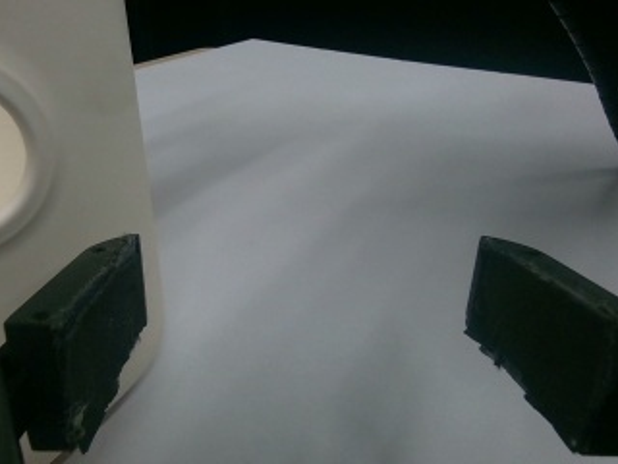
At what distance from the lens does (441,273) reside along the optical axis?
213mm

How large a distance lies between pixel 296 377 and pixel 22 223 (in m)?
0.107

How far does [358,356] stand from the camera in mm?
168

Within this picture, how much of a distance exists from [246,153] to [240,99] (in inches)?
5.02

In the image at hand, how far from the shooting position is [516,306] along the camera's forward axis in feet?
0.247

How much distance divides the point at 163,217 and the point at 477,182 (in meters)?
0.209

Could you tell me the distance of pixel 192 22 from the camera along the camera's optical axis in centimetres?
100.5

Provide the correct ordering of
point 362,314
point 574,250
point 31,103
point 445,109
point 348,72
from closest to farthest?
point 31,103
point 362,314
point 574,250
point 445,109
point 348,72

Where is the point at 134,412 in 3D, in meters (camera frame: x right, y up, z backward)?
(-0.061, -0.063, -0.140)

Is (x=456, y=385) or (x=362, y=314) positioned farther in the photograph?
(x=362, y=314)

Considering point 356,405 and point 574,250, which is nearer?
point 356,405

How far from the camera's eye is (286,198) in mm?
266

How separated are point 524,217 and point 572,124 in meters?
0.194

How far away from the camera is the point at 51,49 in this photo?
3.33 inches

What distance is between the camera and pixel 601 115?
0.422 metres

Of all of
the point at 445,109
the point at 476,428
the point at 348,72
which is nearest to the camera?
the point at 476,428

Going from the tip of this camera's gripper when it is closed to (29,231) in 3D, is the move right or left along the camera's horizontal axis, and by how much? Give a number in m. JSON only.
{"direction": "left", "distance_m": 0.064}

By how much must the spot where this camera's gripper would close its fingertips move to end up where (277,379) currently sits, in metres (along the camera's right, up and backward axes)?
(-0.011, -0.048, -0.042)

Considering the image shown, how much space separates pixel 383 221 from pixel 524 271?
0.176 metres

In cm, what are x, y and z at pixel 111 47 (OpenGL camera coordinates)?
(-4.9, 4.6, -9.9)

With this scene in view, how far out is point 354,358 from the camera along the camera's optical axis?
0.167m

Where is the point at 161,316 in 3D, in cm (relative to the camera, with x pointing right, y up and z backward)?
(-5.8, -3.3, -15.9)

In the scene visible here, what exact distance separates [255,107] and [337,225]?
20.8 centimetres

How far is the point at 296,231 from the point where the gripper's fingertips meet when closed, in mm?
123

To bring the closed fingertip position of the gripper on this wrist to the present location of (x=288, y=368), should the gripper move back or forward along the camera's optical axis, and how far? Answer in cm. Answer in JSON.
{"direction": "forward", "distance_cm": 4.7}

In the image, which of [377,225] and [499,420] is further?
[377,225]

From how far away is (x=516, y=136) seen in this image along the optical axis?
369 millimetres
